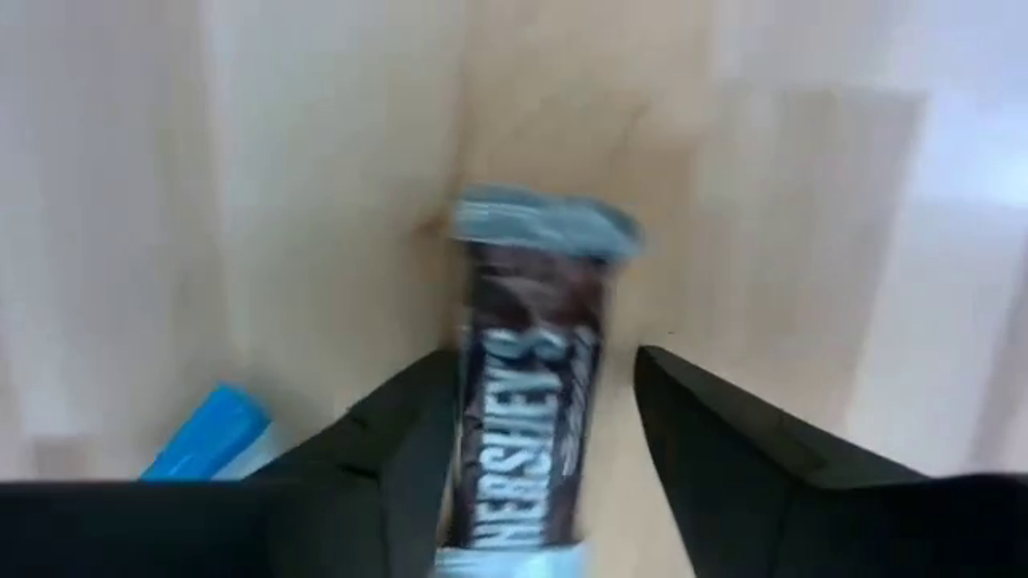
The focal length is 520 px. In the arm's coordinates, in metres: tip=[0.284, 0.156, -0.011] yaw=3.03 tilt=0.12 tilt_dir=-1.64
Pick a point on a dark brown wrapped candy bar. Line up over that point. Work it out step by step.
Dark brown wrapped candy bar: pixel (530, 403)
Going straight down, the gripper lands at: (561, 375)
Offset right in the image ≈ -0.008 m
Offset up in the image ≈ 0.004 m
Image right, in the arm's axes = (cos(yaw), sin(yaw)) = (cos(3.03), sin(3.03)) = (-0.994, 0.111)
Image up, in the arm's axes = (-sin(yaw), cos(yaw)) = (-0.111, -0.994)
Move = offset right × image right + offset up × image up = -0.008 × (-0.994, 0.111) + 0.004 × (-0.111, -0.994) = (0.008, -0.005) m
Goal = tip + move = (0.284, 0.156) + (0.008, -0.005) = (0.292, 0.151) m
Distance to move = √(0.008² + (-0.005)²) = 0.009 m
Lined up to begin with (within 0.02 m)? 0.009 < 0.02, so yes
